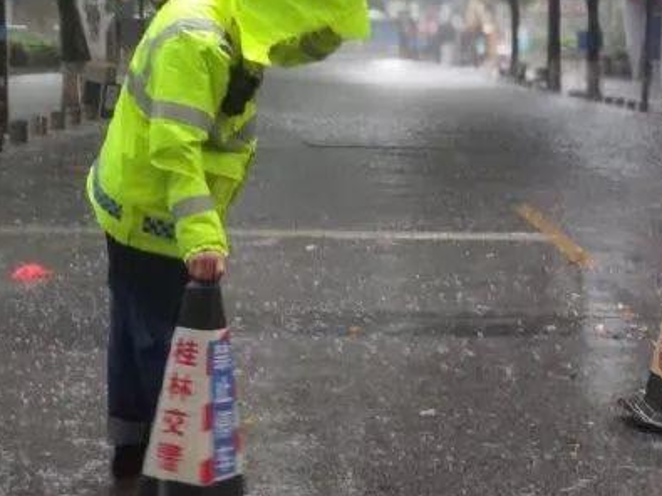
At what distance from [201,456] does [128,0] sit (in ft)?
141

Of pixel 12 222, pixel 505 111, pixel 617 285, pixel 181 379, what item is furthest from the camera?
pixel 505 111

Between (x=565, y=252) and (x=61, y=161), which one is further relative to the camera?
(x=61, y=161)

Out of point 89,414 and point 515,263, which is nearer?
point 89,414

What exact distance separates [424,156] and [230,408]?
15.9m

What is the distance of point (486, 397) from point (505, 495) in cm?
148

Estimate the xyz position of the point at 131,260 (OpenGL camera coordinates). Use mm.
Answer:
(-655, -41, -5173)

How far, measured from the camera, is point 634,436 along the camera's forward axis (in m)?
6.16

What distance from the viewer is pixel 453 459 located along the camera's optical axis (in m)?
5.83

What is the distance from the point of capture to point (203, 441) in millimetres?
4578

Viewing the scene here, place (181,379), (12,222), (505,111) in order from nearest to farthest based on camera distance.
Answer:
(181,379) → (12,222) → (505,111)

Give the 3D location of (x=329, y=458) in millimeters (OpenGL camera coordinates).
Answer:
(-6, -786, -5875)

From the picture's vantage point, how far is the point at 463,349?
7.88 metres

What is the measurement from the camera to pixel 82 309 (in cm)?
897

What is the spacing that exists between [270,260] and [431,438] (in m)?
4.89

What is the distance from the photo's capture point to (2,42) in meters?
23.2

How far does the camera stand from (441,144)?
2294 centimetres

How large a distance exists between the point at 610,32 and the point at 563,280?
6335 cm

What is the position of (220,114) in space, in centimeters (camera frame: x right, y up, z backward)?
(-35, 42, -490)

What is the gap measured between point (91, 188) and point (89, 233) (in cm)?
689

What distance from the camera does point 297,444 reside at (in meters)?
6.07

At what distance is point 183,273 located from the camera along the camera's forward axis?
517 cm
